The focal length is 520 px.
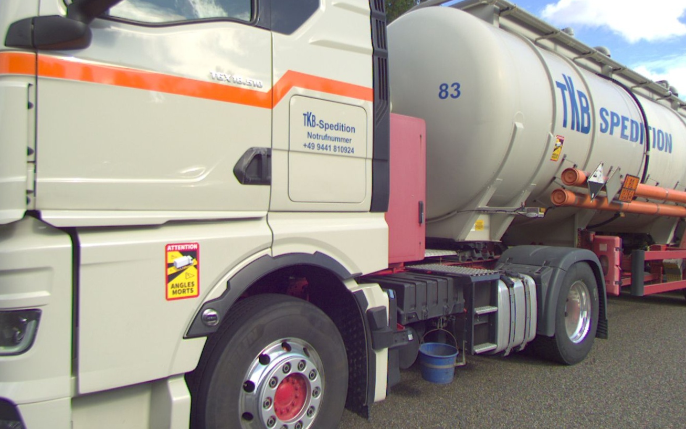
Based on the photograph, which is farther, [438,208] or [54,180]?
[438,208]

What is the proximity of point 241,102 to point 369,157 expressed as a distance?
95cm

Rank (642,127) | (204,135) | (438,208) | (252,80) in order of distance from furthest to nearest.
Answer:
(642,127) → (438,208) → (252,80) → (204,135)

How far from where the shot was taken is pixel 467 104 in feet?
15.4

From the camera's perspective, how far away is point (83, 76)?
6.83ft

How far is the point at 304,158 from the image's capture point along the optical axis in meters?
2.88

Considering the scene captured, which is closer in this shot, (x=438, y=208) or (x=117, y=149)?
(x=117, y=149)

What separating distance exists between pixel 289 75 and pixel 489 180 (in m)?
2.77

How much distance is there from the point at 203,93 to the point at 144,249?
763mm

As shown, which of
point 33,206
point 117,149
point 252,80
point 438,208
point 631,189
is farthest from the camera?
point 631,189

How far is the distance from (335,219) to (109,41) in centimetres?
152

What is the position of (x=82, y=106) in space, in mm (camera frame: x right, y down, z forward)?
(-1080, -431, 2090)

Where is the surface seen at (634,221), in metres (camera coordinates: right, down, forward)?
(4.76, 0.11, 8.88)

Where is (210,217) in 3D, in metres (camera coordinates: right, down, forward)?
(-0.65, 0.01, 2.50)

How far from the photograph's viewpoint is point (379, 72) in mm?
3279

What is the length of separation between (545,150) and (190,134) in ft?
13.0

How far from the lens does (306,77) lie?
2870 millimetres

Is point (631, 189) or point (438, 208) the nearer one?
point (438, 208)

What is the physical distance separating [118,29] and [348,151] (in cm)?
142

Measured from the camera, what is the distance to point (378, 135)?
328cm

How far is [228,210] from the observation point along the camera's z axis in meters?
2.54

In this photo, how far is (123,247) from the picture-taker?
7.16ft

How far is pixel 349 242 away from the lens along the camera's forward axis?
308 centimetres
